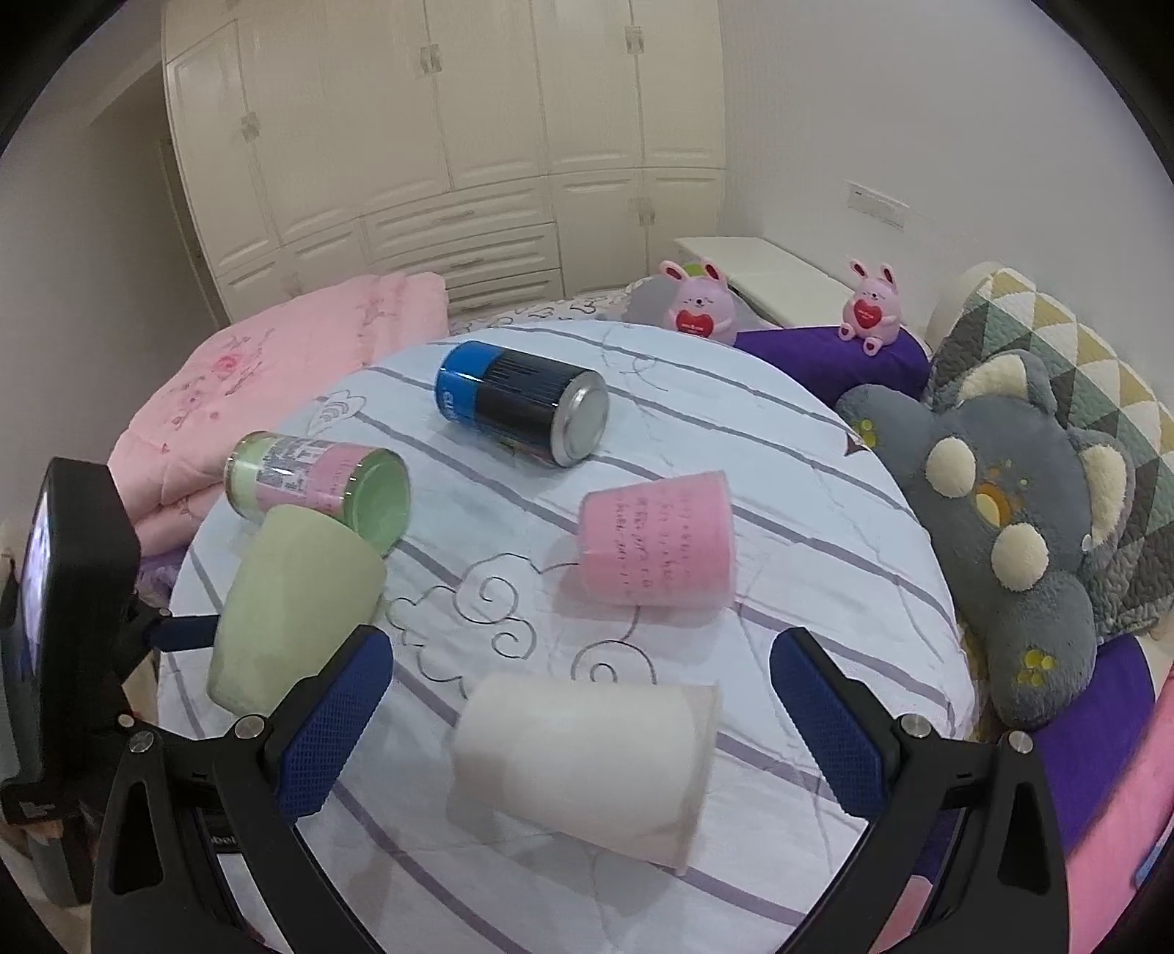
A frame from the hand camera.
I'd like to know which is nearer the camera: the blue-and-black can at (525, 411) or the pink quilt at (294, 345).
The blue-and-black can.
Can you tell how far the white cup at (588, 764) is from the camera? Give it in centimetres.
11.9 cm.
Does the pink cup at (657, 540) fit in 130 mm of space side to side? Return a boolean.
True
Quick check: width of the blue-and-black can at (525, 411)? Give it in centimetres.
6.2 cm.
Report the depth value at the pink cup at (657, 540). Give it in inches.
7.4 in.
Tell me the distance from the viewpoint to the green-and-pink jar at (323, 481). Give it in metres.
0.220 m.
